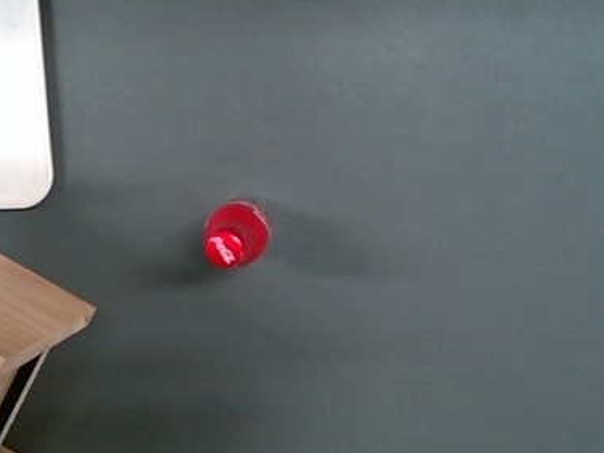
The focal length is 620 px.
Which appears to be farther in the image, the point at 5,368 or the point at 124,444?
the point at 124,444

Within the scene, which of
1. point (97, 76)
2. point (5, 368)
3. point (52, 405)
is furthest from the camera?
point (52, 405)

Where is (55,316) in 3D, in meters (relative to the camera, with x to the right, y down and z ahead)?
(-0.164, 0.060, 0.399)

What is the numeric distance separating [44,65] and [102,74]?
0.190 feet

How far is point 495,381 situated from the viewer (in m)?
0.639

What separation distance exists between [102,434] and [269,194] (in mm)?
314

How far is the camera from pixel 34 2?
23.15 inches

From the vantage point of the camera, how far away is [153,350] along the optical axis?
63.2 cm

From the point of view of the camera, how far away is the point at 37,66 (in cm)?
59.5

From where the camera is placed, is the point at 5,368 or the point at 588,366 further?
the point at 588,366

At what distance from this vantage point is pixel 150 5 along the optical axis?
59.2 cm

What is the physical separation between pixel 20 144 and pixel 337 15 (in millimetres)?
333

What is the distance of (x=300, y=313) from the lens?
2.063 feet

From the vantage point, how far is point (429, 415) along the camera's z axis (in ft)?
2.110

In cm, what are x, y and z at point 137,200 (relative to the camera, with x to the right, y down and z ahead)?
(-16.4, -2.5, 61.3)

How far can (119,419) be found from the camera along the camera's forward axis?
64.0 centimetres

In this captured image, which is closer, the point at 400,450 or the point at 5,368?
the point at 5,368

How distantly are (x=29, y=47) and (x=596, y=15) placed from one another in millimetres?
535

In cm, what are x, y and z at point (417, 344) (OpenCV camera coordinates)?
(11.7, 12.0, 63.4)

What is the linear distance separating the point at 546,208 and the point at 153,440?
1.530 feet

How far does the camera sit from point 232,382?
63.7 centimetres

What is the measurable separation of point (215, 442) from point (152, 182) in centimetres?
28.1

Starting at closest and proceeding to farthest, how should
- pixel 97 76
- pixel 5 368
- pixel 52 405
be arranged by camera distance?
pixel 5 368
pixel 97 76
pixel 52 405
